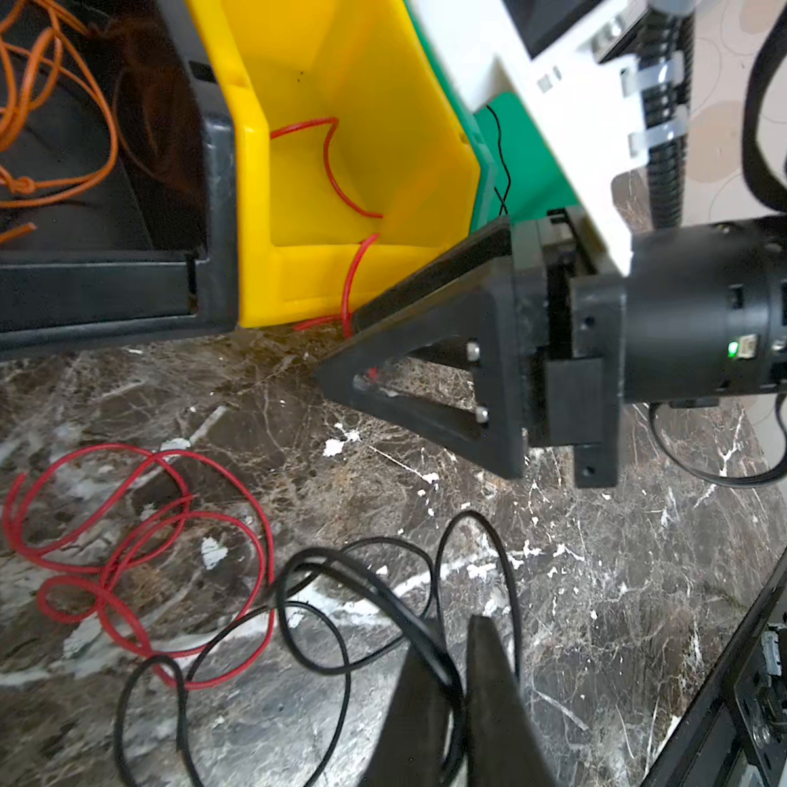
- What depth does the camera see the black cylinder @ column 702, row 300 at? A rough figure will do.
- Roughly 0.13 m.
- sideways + vertical offset from gripper axis to the black cylinder @ column 702, row 300
A rough figure will do.
- Right by 0.08 m, then up by 0.05 m.
